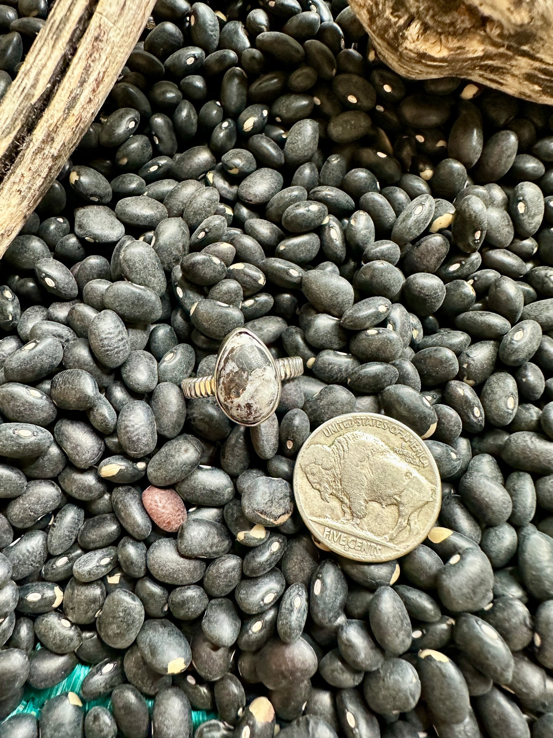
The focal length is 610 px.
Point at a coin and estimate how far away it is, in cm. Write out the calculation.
Location: (367, 486)
Edge pixels: (317, 429), (417, 544)
Size in pixels = √((417 - 317)² + (544 - 429)²) = 152 px
True size ≈ 2.2 cm
Depth = focal length × true size / size in pixels = 610 × 2.2 / 152 = 8.8 cm
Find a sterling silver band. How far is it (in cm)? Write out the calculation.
Location: (209, 382)
Edge pixels: (182, 390), (301, 364)
Size in pixels = √((301 - 182)² + (390 - 364)²) = 122 px
True size ≈ 1.8 cm
Depth = focal length × true size / size in pixels = 610 × 1.8 / 122 = 9.0 cm
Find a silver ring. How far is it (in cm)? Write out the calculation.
Location: (244, 378)
Edge pixels: (185, 395), (301, 360)
Size in pixels = √((301 - 185)² + (395 - 360)²) = 121 px
True size ≈ 1.7 cm
Depth = focal length × true size / size in pixels = 610 × 1.7 / 121 = 8.6 cm
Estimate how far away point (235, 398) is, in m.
0.082
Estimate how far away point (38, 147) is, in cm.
9.1
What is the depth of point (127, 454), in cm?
8.8
